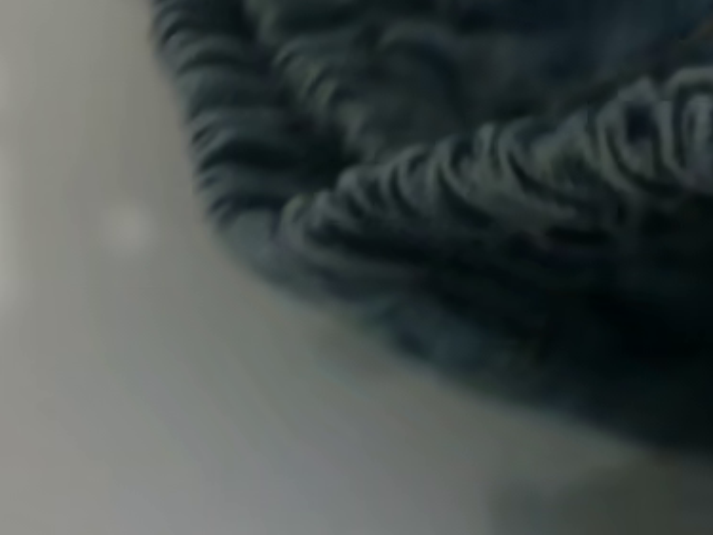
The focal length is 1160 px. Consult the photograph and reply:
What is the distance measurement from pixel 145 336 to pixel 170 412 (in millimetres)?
14

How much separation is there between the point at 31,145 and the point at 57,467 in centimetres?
5.3

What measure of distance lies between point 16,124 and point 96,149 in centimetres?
1.3

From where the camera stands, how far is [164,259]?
20.0 cm

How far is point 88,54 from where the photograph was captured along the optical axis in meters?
0.196

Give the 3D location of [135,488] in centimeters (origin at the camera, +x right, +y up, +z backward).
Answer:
(-3.7, -3.7, -20.0)

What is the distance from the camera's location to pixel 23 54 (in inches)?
7.62

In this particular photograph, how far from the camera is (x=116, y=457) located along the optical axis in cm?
19.9

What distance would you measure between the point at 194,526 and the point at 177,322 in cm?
3.5

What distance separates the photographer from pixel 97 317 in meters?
0.197

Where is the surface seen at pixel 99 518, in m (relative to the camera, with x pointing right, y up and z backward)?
(-0.043, -0.042, -0.198)

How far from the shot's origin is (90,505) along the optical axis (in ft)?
0.649

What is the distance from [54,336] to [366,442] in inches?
2.22

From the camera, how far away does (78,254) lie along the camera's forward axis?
0.196 metres

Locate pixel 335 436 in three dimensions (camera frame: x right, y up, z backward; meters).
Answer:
(-0.004, -0.030, -0.208)

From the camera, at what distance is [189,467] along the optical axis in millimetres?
202

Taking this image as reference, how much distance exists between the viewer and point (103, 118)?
0.197 meters

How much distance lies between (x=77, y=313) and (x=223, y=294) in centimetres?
2.4
